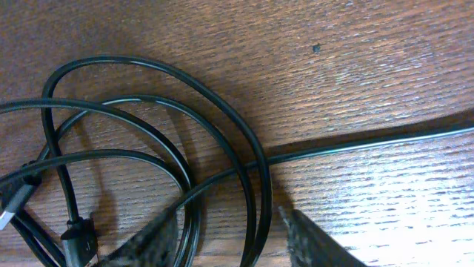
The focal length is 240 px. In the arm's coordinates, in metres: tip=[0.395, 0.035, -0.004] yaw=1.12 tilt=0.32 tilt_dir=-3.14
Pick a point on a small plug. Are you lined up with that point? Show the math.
Small plug: pixel (17, 192)
Where the gripper would land: (236, 212)
Error right in the image ≈ -0.102 m
Error up in the image ≈ 0.005 m
Image right, in the arm's axes = (cos(yaw), sin(yaw)) = (cos(1.12), sin(1.12)) = (0.436, 0.900)
Image up, in the arm's axes = (-sin(yaw), cos(yaw)) = (-0.900, 0.436)
Move = error right × image right + error up × image up = -0.102 × (0.436, 0.900) + 0.005 × (-0.900, 0.436) = (-0.049, -0.090) m
New position = tip + move = (0.395, 0.035) + (-0.049, -0.090) = (0.346, -0.055) m
Distance to move = √((-0.049)² + (-0.090)²) = 0.102 m
Lined up (within 0.02 m)? 0.102 ≥ 0.02, so no
